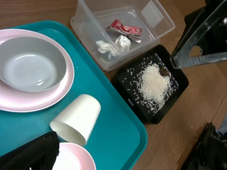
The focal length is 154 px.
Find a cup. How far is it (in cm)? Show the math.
Pixel: (78, 117)
Edge pixels: (65, 140), (85, 94)
Apparent size = √((85 − 65)² + (140 − 94)²) = 50 px
Real size ≈ 9.7 cm
Depth = focal length × real size / apparent size = 154 × 9.7 / 50 = 29.9 cm
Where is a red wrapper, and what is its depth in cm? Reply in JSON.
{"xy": [124, 28], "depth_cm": 50.3}
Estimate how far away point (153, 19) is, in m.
0.58
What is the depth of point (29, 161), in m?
0.07
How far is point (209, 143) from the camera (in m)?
0.09
